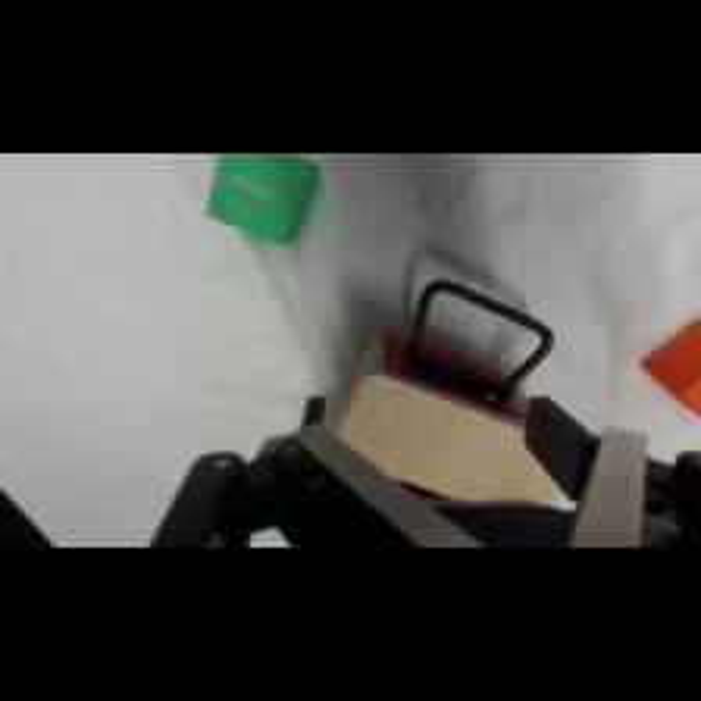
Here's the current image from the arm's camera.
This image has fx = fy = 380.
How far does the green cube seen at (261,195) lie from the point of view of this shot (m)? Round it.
around 0.25 m
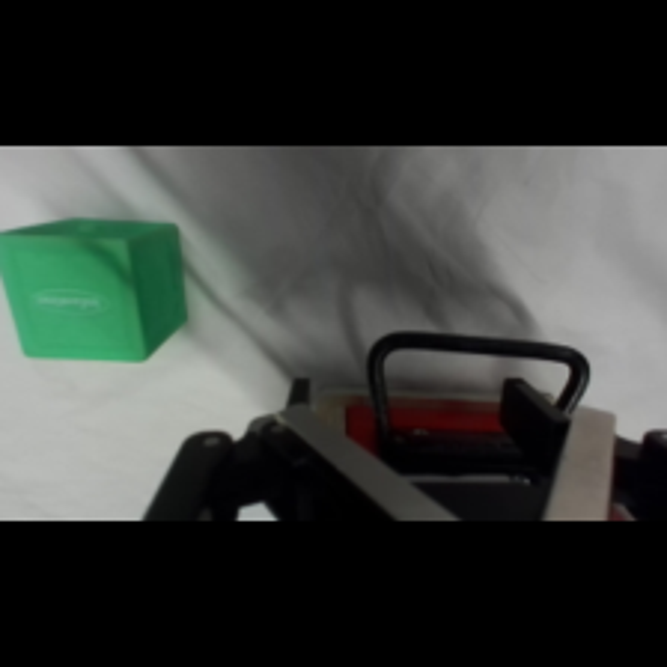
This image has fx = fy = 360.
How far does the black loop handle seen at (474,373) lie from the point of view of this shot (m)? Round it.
around 0.21 m
